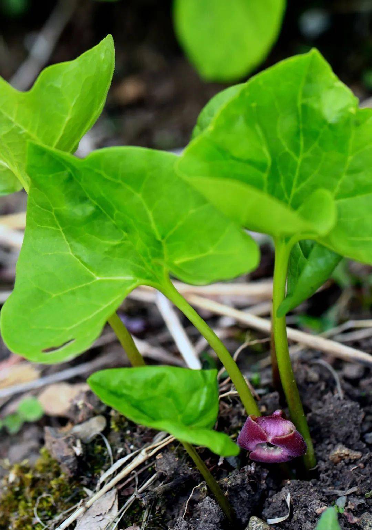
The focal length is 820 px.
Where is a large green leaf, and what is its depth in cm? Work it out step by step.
Position in the image: (167, 402)
Opposite edges: (94, 373), (238, 448)
Apparent size = sqrt((238 - 94)**2 + (448 - 373)**2) = 162 px
Actual size ~ 4.5 cm
Distance = focal length * actual size / apparent size = 820 * 4.5 / 162 = 22.8 cm
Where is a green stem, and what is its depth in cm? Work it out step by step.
Position in the image: (285, 350)
Opposite edges: (275, 240), (307, 468)
Apparent size = sqrt((307 - 275)**2 + (468 - 240)**2) = 230 px
Actual size ~ 7.2 cm
Distance = focal length * actual size / apparent size = 820 * 7.2 / 230 = 25.7 cm
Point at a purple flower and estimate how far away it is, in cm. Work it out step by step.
Position in the image: (271, 438)
Opposite edges: (240, 432), (306, 446)
Apparent size = sqrt((306 - 240)**2 + (446 - 432)**2) = 67 px
Actual size ~ 2.0 cm
Distance = focal length * actual size / apparent size = 820 * 2.0 / 67 = 24.5 cm
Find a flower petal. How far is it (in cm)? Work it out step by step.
Position in the image: (269, 454)
Opposite edges: (250, 453), (293, 457)
Apparent size = sqrt((293 - 250)**2 + (457 - 453)**2) = 43 px
Actual size ~ 1.3 cm
Distance = focal length * actual size / apparent size = 820 * 1.3 / 43 = 24.8 cm
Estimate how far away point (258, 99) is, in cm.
22.6
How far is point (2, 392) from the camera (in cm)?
37.0
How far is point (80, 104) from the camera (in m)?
0.248
